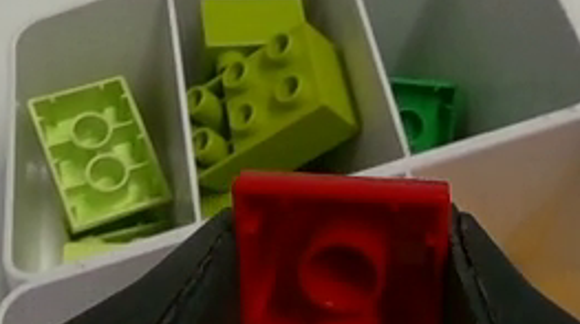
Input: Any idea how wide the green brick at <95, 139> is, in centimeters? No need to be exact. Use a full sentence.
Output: The span of the green brick at <95, 139> from edge to edge is 3 centimeters.
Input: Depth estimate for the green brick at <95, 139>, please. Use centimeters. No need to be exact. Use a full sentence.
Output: The estimated depth of the green brick at <95, 139> from the camera is 29 centimeters.
